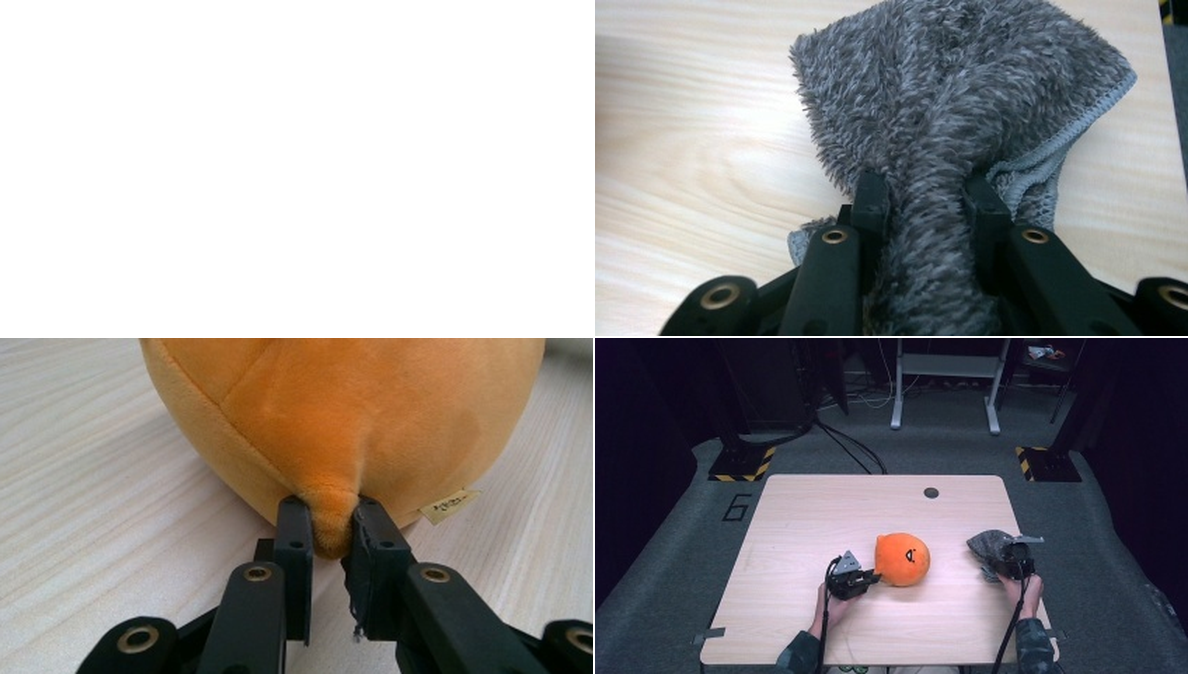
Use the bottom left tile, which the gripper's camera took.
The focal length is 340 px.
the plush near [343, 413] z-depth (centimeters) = 9.5
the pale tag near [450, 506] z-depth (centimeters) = 12.0
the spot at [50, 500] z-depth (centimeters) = 14.0
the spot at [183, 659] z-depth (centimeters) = 6.2
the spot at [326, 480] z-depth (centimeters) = 8.8
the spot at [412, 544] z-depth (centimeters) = 14.6
